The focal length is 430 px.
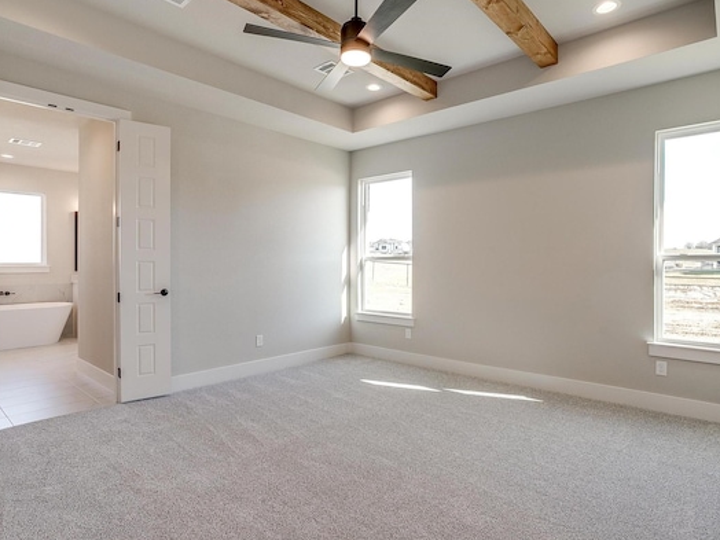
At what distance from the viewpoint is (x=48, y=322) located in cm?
660

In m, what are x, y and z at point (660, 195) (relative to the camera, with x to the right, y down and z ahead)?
(2.58, -0.64, 3.67)

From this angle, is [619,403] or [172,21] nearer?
[172,21]

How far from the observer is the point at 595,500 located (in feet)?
7.65

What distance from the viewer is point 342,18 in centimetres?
322

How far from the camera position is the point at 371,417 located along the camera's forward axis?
356 centimetres

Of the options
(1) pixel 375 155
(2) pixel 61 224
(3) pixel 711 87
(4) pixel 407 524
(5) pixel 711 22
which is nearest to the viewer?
(4) pixel 407 524

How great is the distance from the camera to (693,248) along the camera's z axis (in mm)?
3550

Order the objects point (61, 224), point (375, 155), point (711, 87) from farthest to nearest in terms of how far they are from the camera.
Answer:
point (61, 224)
point (375, 155)
point (711, 87)

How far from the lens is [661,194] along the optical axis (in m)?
3.68

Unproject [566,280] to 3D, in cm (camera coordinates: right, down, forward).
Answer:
(201, 10, 417)

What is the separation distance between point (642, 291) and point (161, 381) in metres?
4.40

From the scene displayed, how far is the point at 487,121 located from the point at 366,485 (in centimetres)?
383

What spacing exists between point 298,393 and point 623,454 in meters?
2.67

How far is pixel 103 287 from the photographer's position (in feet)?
14.7

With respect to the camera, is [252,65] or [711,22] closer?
[711,22]

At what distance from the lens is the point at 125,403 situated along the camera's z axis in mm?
3845

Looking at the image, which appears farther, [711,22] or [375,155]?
[375,155]

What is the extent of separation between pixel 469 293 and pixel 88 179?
14.4 ft

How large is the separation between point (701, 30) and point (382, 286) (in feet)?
13.1

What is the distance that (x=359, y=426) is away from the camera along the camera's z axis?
3.35 metres

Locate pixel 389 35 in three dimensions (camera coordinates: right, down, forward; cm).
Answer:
(24, -190, 345)

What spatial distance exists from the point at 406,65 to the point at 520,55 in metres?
1.61
